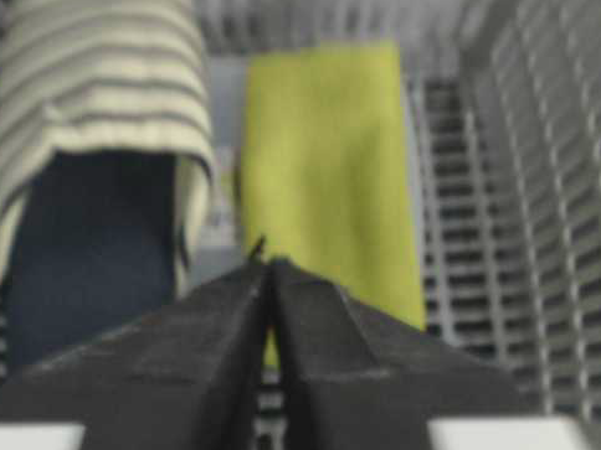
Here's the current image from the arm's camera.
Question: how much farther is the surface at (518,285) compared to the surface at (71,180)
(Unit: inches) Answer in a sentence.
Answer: I'd say 3.2 inches.

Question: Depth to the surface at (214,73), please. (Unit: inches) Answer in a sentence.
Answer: That's 17.1 inches.

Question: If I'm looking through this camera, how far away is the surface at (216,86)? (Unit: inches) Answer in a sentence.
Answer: The surface at (216,86) sits about 17.1 inches away.

